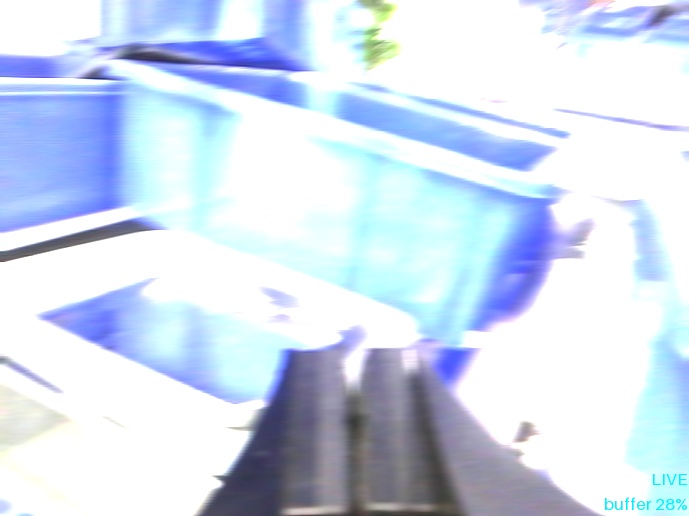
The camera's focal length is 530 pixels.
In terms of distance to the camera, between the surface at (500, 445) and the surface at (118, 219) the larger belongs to the surface at (118, 219).
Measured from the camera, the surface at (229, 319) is 0.47 metres away.
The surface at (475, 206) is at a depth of 0.44 metres.
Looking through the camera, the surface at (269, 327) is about 0.47 metres away.
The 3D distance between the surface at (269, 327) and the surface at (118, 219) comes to 0.27 metres.
